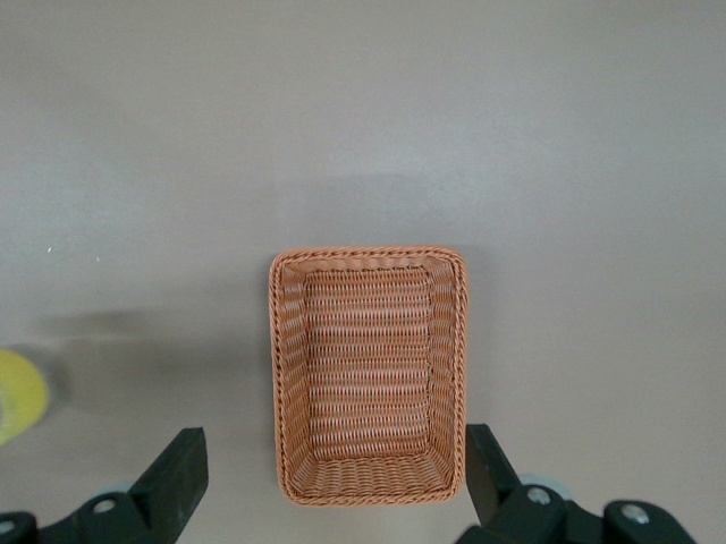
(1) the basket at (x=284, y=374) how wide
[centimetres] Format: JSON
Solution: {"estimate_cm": 24.1}
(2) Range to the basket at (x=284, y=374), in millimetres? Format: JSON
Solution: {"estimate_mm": 558}
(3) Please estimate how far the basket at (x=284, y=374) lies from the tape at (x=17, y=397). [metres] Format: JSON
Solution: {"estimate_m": 0.340}
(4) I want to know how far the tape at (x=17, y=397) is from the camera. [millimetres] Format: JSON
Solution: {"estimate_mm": 552}
